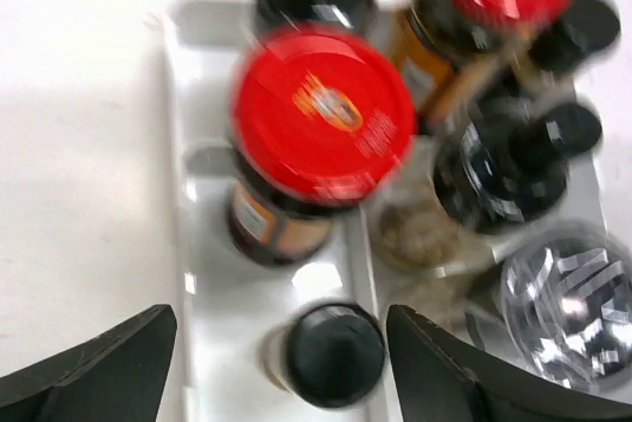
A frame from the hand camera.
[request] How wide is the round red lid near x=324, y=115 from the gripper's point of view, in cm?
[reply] around 6.2 cm
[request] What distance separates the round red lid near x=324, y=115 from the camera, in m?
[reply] around 0.159 m
